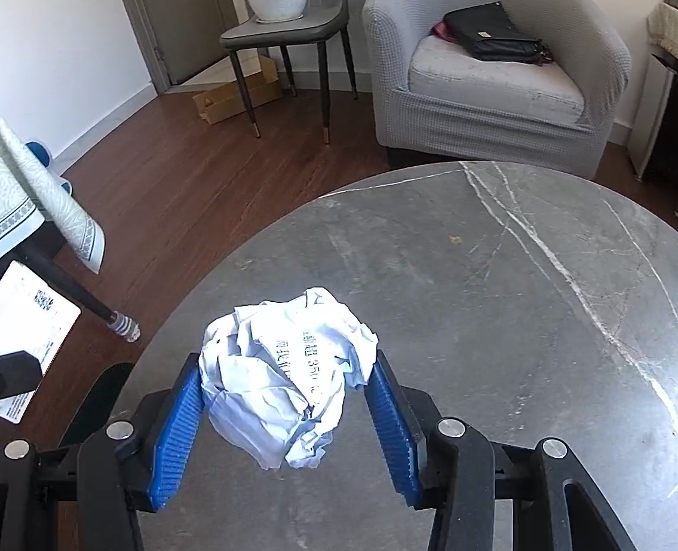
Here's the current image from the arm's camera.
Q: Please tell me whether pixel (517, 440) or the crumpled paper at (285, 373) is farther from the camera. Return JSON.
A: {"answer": "pixel (517, 440)"}
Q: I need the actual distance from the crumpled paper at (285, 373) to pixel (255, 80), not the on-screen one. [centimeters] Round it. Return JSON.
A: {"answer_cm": 173}
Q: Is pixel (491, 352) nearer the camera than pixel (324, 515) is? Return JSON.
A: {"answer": false}
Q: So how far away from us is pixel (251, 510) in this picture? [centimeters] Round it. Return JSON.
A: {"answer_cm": 14}
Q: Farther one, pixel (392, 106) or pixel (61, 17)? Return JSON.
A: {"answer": "pixel (61, 17)"}
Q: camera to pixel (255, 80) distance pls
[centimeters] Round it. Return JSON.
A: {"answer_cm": 151}
